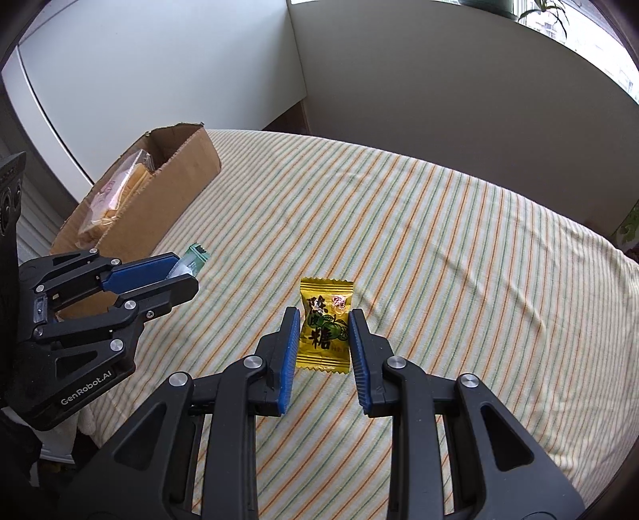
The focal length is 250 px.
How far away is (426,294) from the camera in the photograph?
0.495 feet

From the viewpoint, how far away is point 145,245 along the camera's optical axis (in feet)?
0.67

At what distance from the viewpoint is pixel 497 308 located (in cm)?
13.4

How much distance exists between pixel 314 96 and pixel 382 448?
79.0 cm

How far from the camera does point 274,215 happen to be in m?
0.21

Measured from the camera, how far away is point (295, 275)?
17.5 centimetres

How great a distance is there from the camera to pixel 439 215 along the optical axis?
182 mm

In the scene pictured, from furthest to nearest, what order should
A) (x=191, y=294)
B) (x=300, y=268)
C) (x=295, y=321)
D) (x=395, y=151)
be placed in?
1. (x=395, y=151)
2. (x=300, y=268)
3. (x=191, y=294)
4. (x=295, y=321)

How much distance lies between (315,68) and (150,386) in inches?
29.84

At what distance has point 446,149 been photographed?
0.55m

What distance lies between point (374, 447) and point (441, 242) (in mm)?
147

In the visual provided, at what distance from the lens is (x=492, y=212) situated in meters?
0.17

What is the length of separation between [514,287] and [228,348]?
20.9cm

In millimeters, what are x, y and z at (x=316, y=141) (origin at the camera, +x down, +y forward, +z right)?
(-126, 261, -5)

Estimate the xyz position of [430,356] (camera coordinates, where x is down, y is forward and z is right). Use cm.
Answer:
(6.2, 12.8, 6.7)

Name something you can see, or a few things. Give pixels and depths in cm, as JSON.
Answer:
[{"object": "yellow candy", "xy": [326, 324], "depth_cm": 11.7}]

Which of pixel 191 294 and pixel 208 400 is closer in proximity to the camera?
pixel 208 400

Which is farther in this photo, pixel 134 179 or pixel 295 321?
pixel 134 179
